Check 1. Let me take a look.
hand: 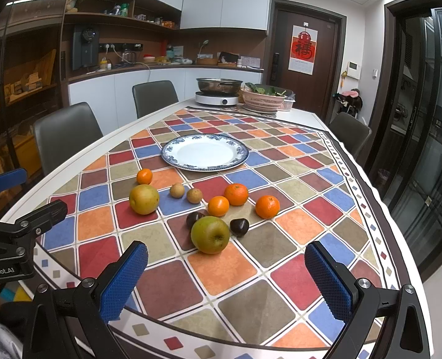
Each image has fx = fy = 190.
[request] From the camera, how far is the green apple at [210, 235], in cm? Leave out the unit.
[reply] 21.9
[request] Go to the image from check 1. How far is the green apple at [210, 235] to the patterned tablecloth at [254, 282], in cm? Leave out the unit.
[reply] 8.1
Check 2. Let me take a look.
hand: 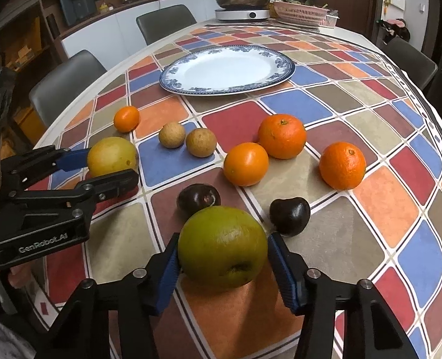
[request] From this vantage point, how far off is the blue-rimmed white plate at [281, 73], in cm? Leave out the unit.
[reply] 23.7
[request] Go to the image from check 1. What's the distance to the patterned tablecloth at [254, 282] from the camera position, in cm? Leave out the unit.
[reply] 20.6
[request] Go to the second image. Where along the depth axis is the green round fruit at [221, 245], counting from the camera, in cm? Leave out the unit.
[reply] 8.4
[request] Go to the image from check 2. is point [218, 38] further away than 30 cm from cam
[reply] yep
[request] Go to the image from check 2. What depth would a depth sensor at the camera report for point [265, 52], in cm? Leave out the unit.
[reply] 29.6
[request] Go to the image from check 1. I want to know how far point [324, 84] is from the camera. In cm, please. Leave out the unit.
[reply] 205.2
